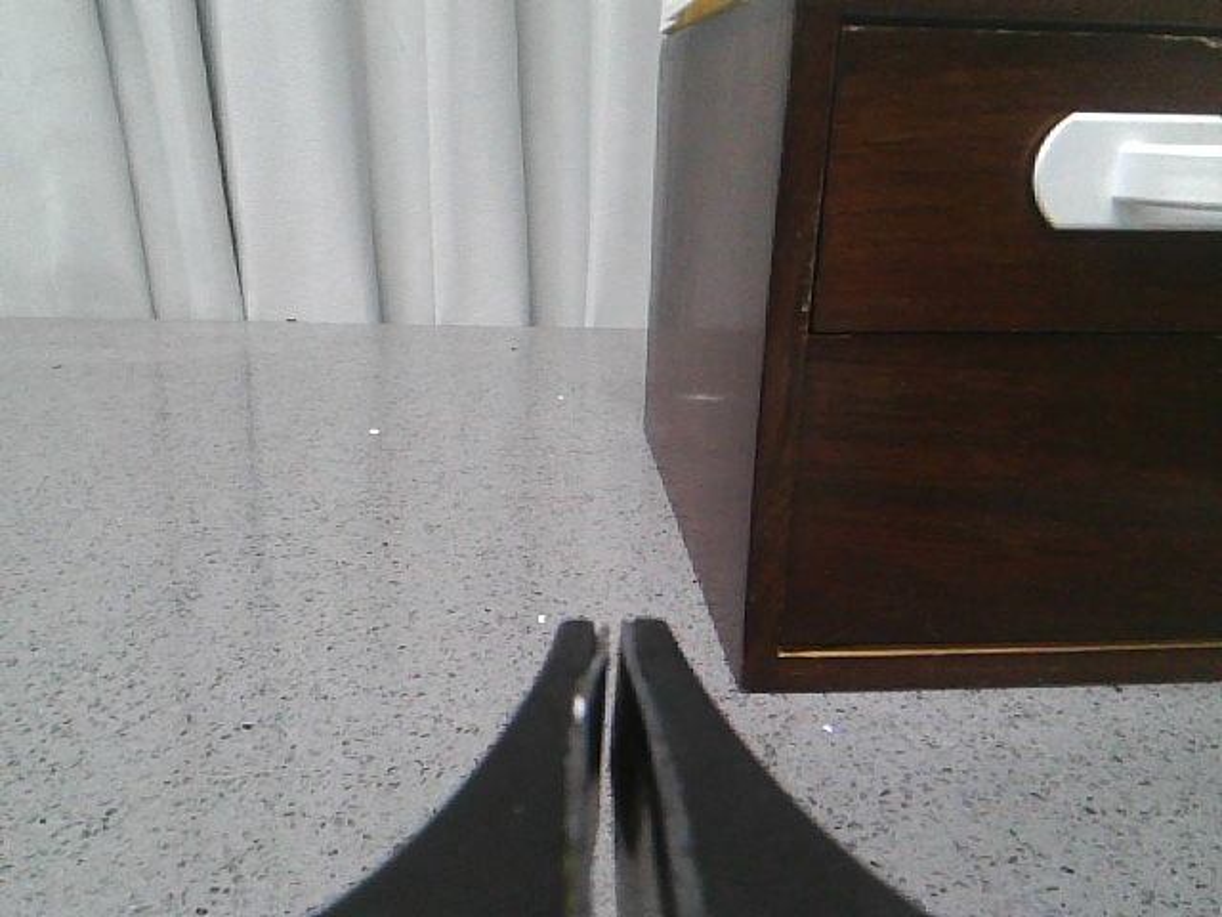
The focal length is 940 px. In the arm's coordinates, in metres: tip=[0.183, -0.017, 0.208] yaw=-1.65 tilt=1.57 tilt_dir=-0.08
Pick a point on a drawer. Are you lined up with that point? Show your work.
Drawer: pixel (946, 182)
Where the gripper would land, going straight down: below the picture
Error right in the picture ≈ 0.091 m
Error up in the picture ≈ 0.162 m
Picture right, in the arm's axes = (cos(yaw), sin(yaw)) = (cos(-1.65), sin(-1.65)) = (-0.079, -0.997)
Picture up, in the arm's axes = (-sin(yaw), cos(yaw)) = (0.997, -0.079)
Move = error right * picture right + error up * picture up = 0.091 * (-0.079, -0.997) + 0.162 * (0.997, -0.079) = (0.154, -0.104) m
Target = tip + move = (0.183, -0.017) + (0.154, -0.104) = (0.337, -0.121) m
Distance to move = sqrt(0.154^2 + (-0.104)^2) = 0.186 m
Lined up (within 0.02 m)? 0.186 >= 0.02, so no
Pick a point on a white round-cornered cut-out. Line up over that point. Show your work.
White round-cornered cut-out: pixel (1131, 170)
Where the gripper would land, going straight down: below the picture
Error right in the picture ≈ 0.136 m
Error up in the picture ≈ 0.155 m
Picture right, in the arm's axes = (cos(yaw), sin(yaw)) = (cos(-1.65), sin(-1.65)) = (-0.079, -0.997)
Picture up, in the arm's axes = (-sin(yaw), cos(yaw)) = (0.997, -0.079)
Move = error right * picture right + error up * picture up = 0.136 * (-0.079, -0.997) + 0.155 * (0.997, -0.079) = (0.144, -0.148) m
Target = tip + move = (0.183, -0.017) + (0.144, -0.148) = (0.327, -0.165) m
Distance to move = sqrt(0.144^2 + (-0.148)^2) = 0.206 m
Lined up before the move (within 0.02 m)? 0.206 >= 0.02, so no
